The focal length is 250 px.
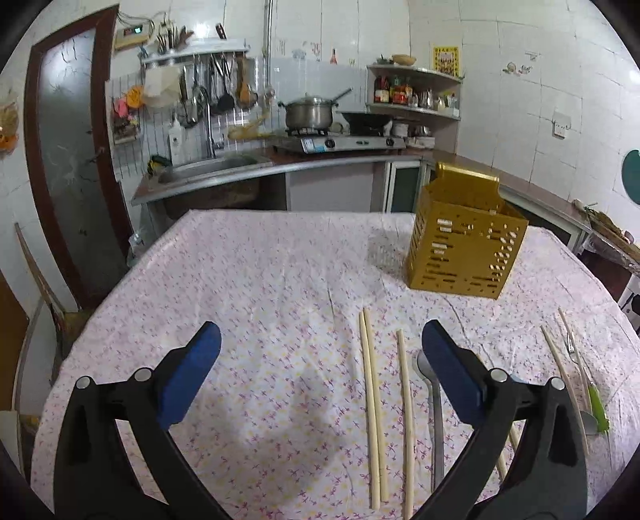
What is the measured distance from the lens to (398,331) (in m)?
0.266

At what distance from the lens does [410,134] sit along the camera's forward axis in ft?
5.884

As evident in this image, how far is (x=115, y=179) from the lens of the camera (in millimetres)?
983

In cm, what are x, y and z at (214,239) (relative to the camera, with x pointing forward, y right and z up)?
(43.1, -19.6, 3.0)

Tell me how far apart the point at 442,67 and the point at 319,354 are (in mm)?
2276

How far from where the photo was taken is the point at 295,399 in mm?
198

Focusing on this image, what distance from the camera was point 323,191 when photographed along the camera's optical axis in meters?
1.185

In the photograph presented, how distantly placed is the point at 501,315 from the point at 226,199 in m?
0.987

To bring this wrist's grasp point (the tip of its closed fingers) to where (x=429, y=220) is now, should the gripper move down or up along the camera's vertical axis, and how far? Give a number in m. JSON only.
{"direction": "up", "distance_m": 0.077}

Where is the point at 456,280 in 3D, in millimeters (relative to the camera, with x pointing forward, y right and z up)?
(310, 193, -35)

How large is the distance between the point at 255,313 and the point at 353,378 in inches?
5.47

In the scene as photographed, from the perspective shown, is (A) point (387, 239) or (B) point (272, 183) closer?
(A) point (387, 239)

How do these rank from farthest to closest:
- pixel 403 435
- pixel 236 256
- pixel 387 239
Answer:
1. pixel 387 239
2. pixel 236 256
3. pixel 403 435

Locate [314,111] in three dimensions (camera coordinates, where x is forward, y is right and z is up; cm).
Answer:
(107.8, -2.7, 71.7)

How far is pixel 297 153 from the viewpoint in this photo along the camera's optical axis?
1.155 m

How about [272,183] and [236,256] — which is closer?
[236,256]

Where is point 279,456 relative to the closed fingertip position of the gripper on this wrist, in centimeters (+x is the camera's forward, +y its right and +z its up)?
(1.7, -3.2, -12.7)

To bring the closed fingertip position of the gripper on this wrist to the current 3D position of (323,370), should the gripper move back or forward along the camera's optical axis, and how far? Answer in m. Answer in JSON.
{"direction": "forward", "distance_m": 0.094}

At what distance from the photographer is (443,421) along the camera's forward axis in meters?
0.170

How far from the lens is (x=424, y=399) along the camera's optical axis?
0.193 m

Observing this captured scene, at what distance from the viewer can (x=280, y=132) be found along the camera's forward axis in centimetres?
136.8

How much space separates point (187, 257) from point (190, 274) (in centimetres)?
4.9

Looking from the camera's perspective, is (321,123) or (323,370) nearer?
(323,370)

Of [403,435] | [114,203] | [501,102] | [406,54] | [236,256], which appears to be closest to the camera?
[403,435]

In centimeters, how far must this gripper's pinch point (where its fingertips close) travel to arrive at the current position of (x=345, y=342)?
14.2

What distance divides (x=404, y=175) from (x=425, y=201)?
1.221 metres

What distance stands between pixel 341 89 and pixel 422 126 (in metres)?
0.733
